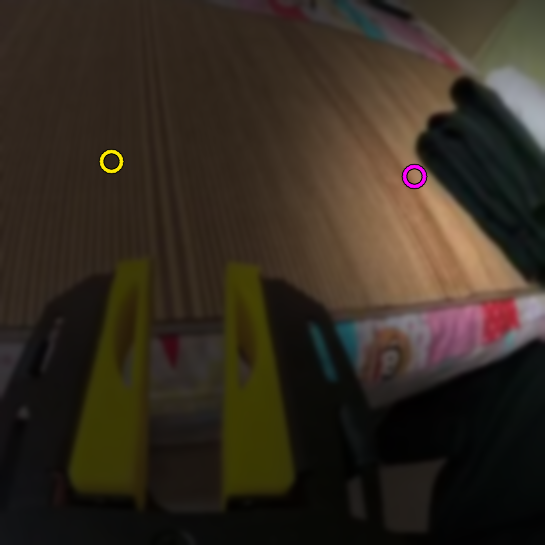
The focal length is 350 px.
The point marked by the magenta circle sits 553 mm from the camera.
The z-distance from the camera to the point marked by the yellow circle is 352 mm.
